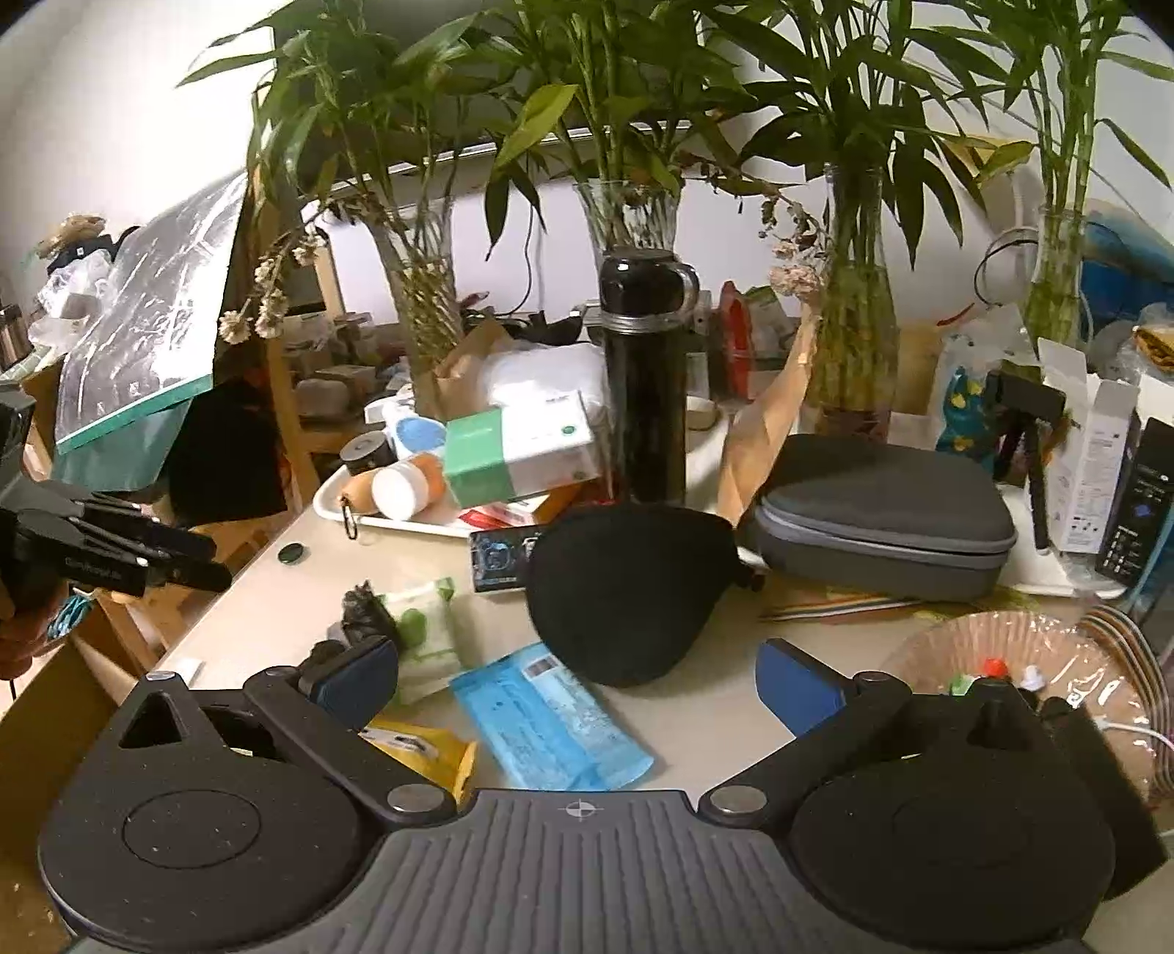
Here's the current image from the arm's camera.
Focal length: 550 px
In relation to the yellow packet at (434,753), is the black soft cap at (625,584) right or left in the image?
Right.
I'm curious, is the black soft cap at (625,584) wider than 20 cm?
No.
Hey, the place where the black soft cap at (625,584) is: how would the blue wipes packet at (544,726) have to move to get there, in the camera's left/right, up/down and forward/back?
5.0 cm to the right, then 9.1 cm up, then 0.2 cm forward.
